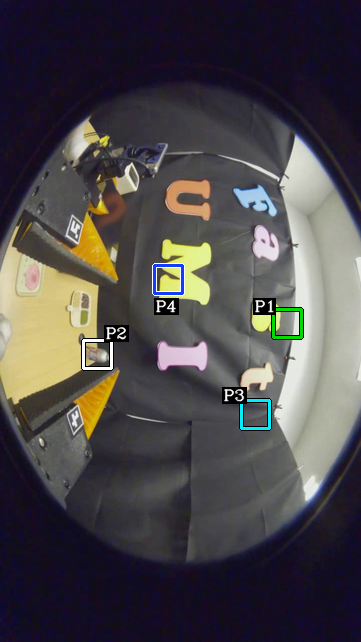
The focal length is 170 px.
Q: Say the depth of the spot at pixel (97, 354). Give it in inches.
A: 23.9 inches.
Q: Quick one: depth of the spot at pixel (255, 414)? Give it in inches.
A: 34.1 inches.
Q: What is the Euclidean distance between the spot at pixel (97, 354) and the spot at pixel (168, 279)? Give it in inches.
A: 21.1 inches.
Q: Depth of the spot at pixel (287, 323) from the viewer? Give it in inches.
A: 32.4 inches.
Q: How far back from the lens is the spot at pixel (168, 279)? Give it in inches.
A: 31.5 inches.
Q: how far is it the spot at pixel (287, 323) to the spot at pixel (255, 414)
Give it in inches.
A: 26.6 inches.
